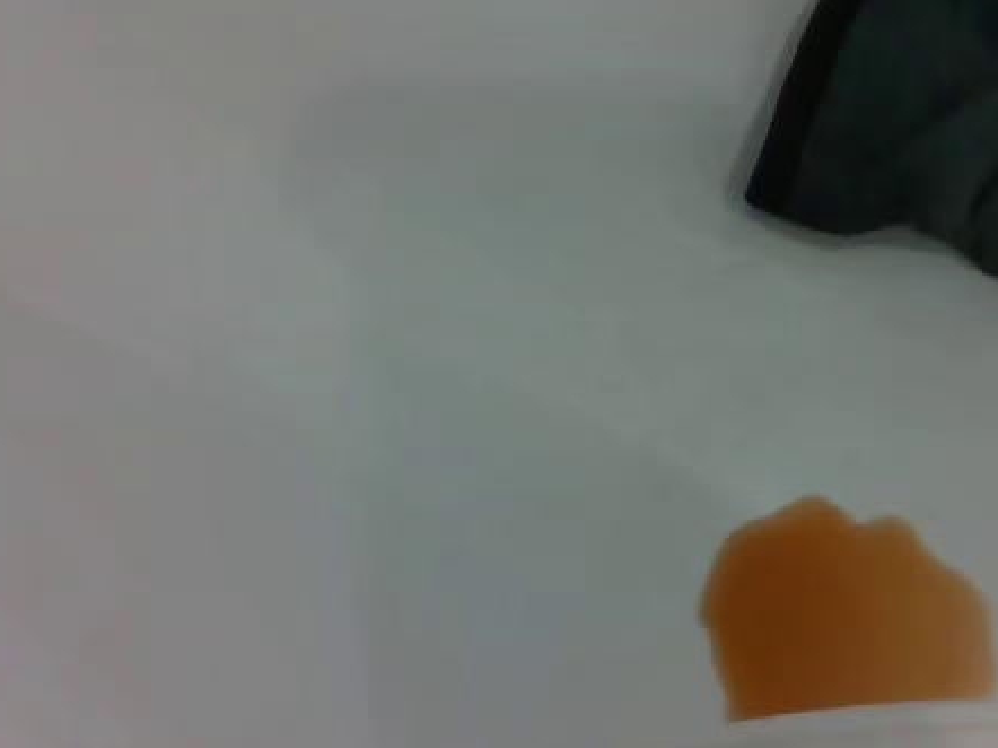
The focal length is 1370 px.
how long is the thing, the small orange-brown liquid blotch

5.6 cm

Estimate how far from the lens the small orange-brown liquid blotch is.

26.5 cm

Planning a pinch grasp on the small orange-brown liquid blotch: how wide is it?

4.0 cm

